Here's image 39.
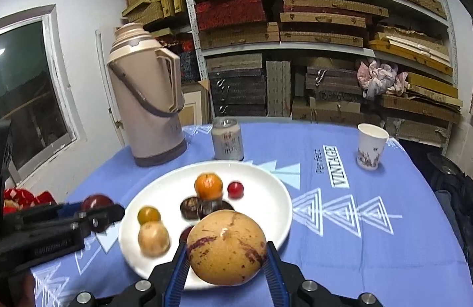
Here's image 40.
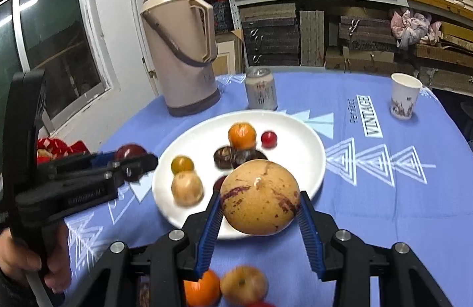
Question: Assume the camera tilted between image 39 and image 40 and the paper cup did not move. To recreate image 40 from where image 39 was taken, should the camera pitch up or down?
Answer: down

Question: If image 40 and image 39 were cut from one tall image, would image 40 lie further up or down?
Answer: down

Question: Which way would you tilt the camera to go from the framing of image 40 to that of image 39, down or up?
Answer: up

